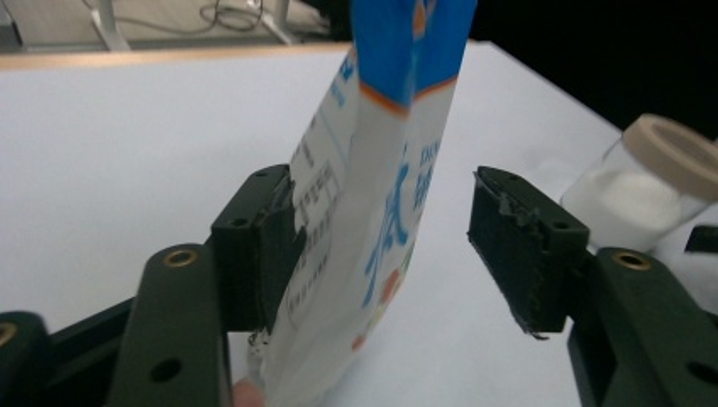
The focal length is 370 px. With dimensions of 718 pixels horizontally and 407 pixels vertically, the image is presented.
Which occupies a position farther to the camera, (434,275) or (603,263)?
(434,275)

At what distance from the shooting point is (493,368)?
203 mm

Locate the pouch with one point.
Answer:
(381,195)

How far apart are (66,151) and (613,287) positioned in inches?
10.51

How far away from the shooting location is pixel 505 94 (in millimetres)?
489

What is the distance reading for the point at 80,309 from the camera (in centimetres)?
16.0

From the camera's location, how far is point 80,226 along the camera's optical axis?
7.31 inches

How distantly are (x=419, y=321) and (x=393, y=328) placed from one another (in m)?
0.017

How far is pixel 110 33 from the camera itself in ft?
4.606

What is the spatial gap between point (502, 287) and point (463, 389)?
0.125 metres

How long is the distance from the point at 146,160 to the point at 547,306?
235 mm

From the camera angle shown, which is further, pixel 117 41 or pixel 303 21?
pixel 303 21

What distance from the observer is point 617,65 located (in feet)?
3.085

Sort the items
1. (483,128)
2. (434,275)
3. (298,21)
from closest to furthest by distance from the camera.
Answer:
(434,275) < (483,128) < (298,21)

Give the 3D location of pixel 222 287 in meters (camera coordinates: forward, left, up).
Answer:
(0.076, 0.028, -0.018)

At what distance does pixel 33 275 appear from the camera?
0.534ft

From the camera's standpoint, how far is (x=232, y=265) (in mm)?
75

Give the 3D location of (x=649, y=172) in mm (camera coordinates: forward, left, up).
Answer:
(264, -212, 22)
